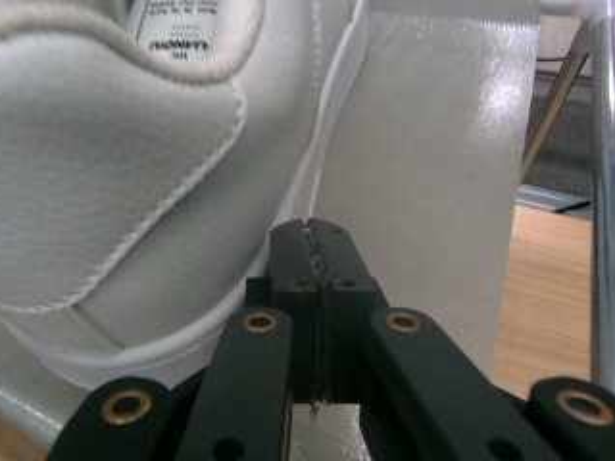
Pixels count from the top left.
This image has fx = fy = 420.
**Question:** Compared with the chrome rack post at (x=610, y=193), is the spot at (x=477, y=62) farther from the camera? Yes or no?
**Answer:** Yes.

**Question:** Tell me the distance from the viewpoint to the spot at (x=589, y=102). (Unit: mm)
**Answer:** Its depth is about 1419 mm.

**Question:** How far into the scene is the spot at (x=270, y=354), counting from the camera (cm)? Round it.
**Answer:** I'd estimate 6 cm.

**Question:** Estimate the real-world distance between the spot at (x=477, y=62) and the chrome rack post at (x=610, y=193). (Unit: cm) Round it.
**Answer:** About 8 cm.

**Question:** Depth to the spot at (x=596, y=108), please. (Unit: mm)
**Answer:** It's 175 mm away.

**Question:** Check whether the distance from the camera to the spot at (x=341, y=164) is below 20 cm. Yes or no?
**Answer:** Yes.

